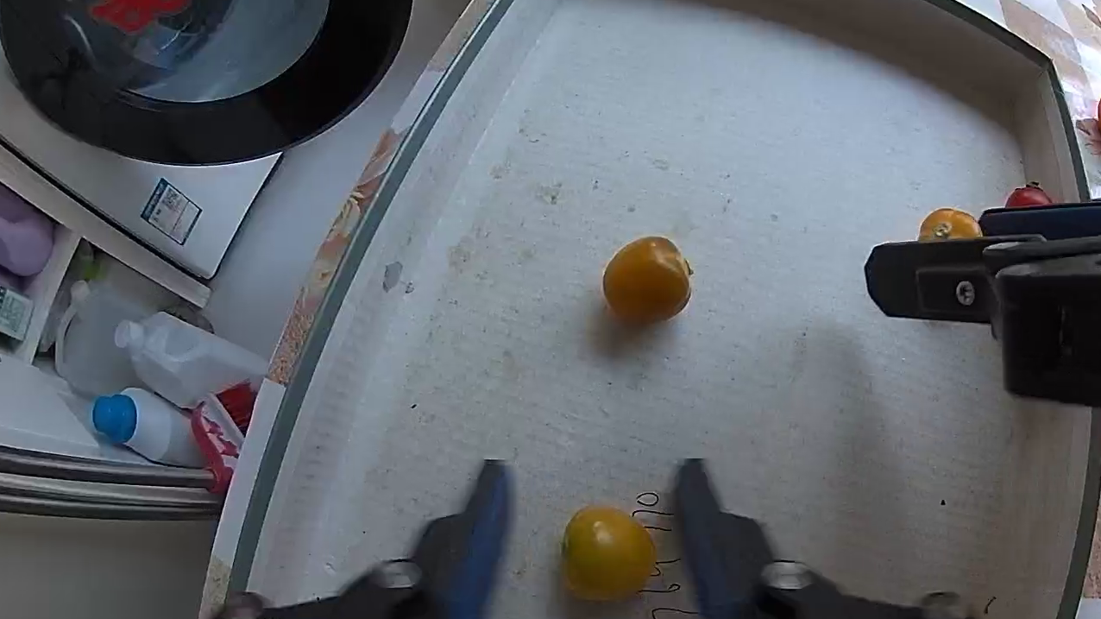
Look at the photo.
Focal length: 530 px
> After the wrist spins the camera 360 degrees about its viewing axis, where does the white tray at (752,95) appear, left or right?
Right.
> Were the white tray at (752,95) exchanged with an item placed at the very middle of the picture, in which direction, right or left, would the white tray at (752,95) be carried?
Left.
